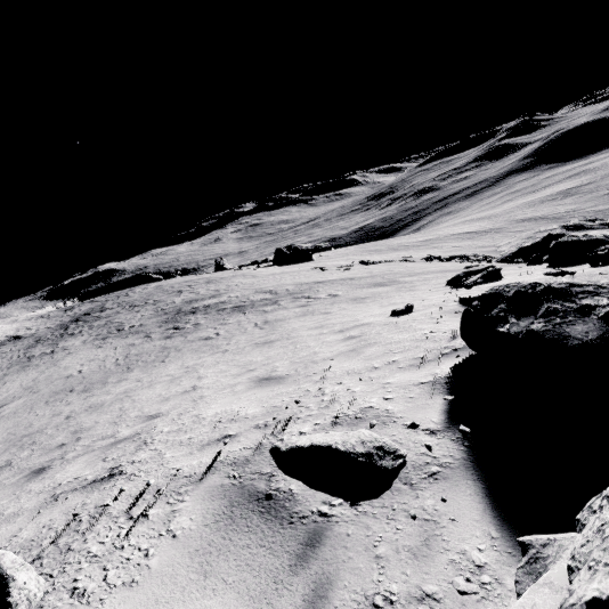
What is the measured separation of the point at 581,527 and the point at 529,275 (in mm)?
10792

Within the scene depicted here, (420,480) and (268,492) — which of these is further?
(268,492)

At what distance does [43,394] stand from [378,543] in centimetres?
1695

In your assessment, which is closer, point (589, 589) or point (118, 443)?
point (589, 589)

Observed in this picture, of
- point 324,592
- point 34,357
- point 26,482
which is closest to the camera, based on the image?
point 324,592

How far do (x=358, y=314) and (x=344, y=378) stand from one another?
6.01 m

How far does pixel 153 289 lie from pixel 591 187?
74.2 m

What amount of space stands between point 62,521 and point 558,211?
65293 mm

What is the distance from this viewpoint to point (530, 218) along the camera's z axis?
53382mm

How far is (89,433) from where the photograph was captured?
25.1ft

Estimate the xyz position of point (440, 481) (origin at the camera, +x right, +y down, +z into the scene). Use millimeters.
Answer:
(822, 1070, 2189)

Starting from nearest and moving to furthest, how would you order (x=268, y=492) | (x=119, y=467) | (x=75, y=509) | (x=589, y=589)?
(x=589, y=589)
(x=268, y=492)
(x=75, y=509)
(x=119, y=467)

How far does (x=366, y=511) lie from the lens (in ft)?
6.99

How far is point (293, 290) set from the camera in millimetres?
22446

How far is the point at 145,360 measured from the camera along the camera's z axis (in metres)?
14.9

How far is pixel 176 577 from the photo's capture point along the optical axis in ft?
6.67

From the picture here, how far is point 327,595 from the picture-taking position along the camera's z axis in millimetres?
1706

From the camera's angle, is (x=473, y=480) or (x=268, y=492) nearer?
(x=473, y=480)

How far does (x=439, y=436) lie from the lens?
2615 millimetres

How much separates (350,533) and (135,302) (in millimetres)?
42383

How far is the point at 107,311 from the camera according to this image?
40.5 meters

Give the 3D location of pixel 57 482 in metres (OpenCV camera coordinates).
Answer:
(-3.07, 2.23, 4.59)

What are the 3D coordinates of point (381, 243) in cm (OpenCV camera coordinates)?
(1338, -1051, 6306)
